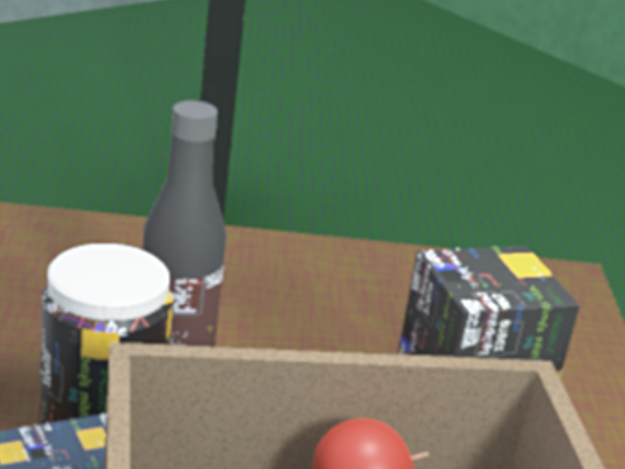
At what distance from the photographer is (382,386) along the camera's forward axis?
750 mm

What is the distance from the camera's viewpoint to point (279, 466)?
0.769m

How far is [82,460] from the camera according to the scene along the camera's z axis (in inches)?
31.10

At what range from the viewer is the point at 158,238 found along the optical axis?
0.906 m

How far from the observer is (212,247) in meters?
0.911
